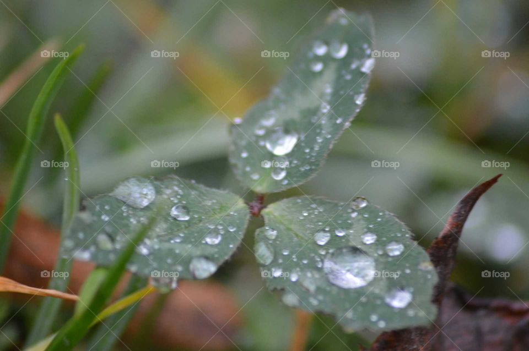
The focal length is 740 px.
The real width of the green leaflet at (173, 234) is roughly 0.9 cm.
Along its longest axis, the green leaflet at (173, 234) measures 1.5 cm.
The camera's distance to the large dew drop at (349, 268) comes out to 6.0 cm.
